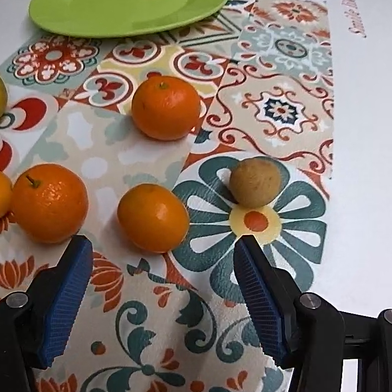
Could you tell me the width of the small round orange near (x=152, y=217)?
Just about 3.4 cm.
